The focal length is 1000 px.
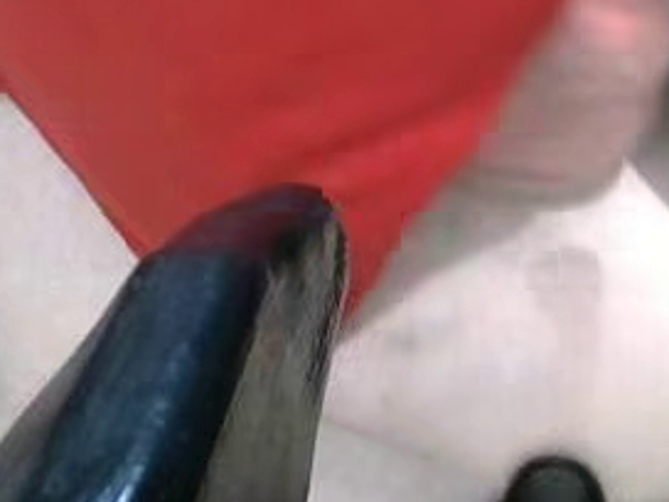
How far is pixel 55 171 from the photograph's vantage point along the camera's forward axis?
0.717 metres

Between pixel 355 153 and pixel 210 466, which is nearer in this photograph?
pixel 210 466

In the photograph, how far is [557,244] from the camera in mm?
623

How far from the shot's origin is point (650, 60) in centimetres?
35.6

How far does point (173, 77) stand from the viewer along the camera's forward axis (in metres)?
0.312

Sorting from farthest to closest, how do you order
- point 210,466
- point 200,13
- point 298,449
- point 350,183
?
point 350,183
point 200,13
point 298,449
point 210,466

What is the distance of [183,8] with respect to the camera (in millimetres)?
278

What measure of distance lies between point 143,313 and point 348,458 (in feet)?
1.977

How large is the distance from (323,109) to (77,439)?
0.759 ft

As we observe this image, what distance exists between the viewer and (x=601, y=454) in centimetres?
61.7

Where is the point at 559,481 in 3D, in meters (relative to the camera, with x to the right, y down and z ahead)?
(0.139, 0.142, 0.600)

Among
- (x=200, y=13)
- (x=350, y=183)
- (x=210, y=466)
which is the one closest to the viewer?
(x=210, y=466)

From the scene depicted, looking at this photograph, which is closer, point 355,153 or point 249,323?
point 249,323

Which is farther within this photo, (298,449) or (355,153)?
(355,153)

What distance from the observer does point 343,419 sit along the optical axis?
0.658 meters

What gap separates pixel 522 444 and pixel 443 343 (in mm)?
82

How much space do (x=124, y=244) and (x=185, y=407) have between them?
65.1cm

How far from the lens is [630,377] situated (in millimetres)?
612

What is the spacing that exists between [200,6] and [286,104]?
3.8 centimetres

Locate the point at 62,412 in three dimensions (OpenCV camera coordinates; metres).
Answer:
(-0.017, 0.010, 0.065)

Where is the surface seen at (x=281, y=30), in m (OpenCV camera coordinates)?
(-0.014, -0.058, 0.259)

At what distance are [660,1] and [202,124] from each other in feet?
0.577

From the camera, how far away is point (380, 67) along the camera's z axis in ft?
0.854
